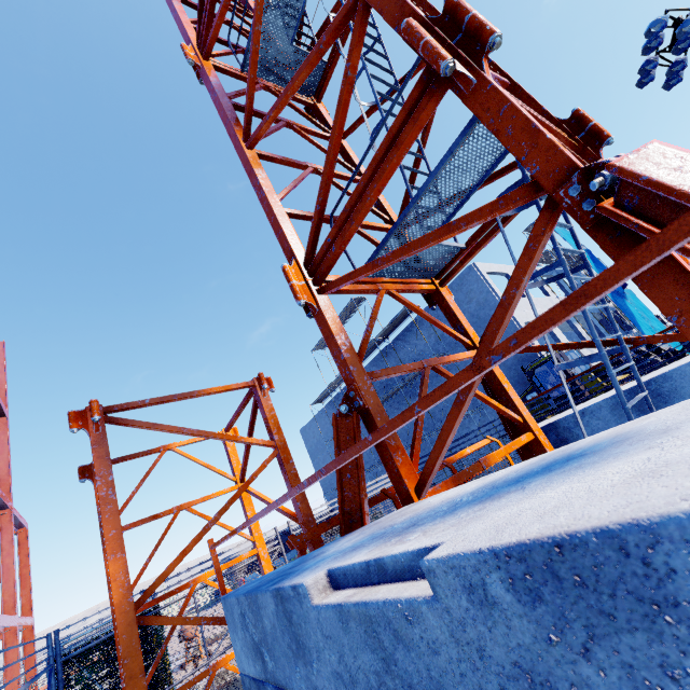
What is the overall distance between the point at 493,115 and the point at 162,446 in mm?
7381

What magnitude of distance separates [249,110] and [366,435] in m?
29.4

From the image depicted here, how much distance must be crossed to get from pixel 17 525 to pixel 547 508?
23.0 metres

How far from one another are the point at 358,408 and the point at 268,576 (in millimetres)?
1536

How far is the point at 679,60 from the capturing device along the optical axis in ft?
38.6

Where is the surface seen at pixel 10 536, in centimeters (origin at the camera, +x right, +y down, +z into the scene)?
(-1293, 739, 1333)

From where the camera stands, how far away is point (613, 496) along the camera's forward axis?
78cm

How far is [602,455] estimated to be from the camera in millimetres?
1234

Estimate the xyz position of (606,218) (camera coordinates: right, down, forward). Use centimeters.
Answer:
(130, -63, 172)

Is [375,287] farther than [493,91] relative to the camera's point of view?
Yes

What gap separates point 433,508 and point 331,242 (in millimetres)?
2621

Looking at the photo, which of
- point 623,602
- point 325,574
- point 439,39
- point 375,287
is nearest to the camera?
point 623,602

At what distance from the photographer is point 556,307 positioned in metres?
0.71

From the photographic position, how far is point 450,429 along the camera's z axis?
104 inches

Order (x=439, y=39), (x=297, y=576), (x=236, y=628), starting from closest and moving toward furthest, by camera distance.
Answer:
(x=297, y=576), (x=439, y=39), (x=236, y=628)

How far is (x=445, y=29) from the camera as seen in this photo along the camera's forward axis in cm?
234

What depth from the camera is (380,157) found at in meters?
2.90

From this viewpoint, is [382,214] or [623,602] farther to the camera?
[382,214]

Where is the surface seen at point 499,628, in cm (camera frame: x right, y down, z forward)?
(38, 69, 84)

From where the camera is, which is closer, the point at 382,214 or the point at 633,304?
the point at 382,214

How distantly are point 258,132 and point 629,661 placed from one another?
5364mm

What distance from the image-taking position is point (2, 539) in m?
13.2

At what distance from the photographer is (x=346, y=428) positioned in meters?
3.31
